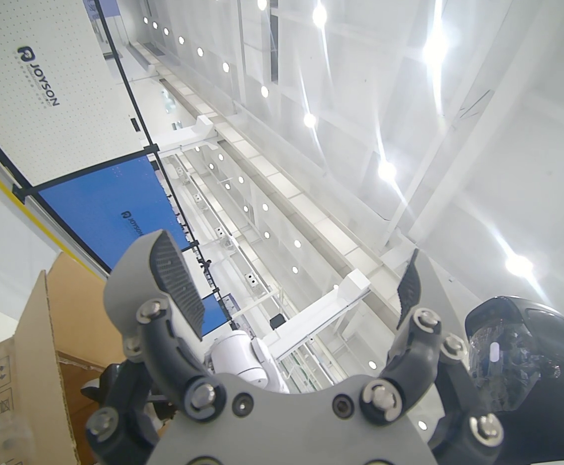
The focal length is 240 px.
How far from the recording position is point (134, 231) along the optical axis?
2595 mm

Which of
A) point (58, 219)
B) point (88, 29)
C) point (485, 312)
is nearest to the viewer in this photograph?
point (485, 312)

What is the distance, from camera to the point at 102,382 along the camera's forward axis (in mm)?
284

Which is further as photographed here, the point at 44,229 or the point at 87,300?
the point at 44,229

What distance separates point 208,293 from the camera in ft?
13.24

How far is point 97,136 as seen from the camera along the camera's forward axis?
1890 mm

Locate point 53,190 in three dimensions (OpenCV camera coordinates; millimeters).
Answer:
(-1898, -350, 1949)

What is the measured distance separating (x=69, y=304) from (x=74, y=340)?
0.185ft

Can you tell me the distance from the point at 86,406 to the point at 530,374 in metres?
0.80

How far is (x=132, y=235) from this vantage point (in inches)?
103.14

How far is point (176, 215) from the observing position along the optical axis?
2811 millimetres

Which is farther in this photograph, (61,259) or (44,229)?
(44,229)

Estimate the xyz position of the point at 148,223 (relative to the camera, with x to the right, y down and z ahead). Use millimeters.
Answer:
(-1460, -102, 2627)

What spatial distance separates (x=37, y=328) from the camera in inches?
8.18

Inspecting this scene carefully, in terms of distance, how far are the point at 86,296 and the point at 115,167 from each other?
219.0 cm

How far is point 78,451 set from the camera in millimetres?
413

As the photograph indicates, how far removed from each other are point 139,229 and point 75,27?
175.6 cm

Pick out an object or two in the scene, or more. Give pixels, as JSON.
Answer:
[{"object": "ceiling", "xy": [490, 139]}]
